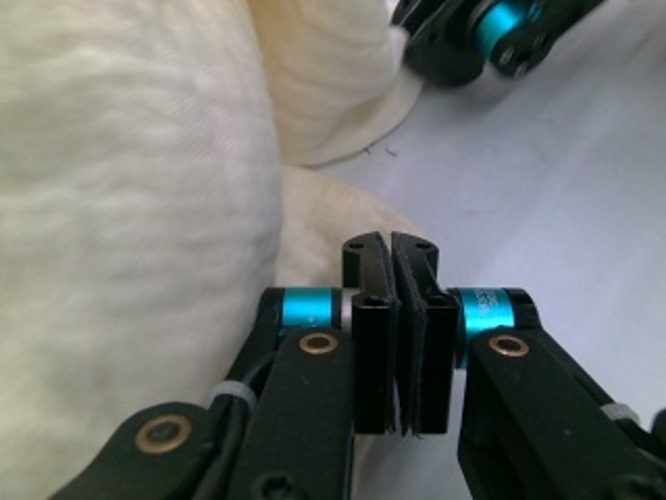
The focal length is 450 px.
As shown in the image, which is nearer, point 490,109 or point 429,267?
point 429,267

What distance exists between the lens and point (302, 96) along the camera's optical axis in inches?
5.13

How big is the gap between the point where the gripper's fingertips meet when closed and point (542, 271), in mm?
45

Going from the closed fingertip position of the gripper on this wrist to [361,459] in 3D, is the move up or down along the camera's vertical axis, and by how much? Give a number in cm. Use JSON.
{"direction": "down", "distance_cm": 3.9}

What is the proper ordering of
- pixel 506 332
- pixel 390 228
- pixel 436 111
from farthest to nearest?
pixel 436 111 → pixel 390 228 → pixel 506 332

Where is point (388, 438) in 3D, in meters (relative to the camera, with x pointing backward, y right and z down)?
(-0.102, 0.013, 0.043)

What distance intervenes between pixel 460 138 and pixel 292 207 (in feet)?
0.20

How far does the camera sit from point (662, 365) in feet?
0.36

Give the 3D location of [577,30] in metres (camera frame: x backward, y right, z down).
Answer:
(-0.160, 0.088, -0.079)

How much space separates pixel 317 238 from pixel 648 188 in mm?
101

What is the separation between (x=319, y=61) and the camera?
12.5 cm

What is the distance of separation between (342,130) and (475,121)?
0.140 ft

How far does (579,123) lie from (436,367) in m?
0.11

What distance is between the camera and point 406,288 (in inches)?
3.06

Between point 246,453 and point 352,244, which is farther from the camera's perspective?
point 352,244

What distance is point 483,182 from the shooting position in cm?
13.2

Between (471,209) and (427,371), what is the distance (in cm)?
6.8

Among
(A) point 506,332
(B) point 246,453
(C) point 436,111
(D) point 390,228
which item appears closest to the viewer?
(B) point 246,453

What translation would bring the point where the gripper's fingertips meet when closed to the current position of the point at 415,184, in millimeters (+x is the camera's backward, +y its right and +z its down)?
(-18, 12, -27)

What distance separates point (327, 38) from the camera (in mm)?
122

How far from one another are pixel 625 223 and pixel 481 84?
62mm

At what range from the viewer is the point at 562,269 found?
120mm

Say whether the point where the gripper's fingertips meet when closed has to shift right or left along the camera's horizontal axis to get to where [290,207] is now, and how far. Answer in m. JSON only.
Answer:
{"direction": "left", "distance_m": 0.023}

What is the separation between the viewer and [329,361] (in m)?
0.06

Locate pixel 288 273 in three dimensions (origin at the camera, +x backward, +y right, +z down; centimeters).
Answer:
(-10.0, -1.0, 0.5)

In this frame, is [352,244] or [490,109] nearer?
[352,244]

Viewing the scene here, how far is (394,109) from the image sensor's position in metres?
0.14
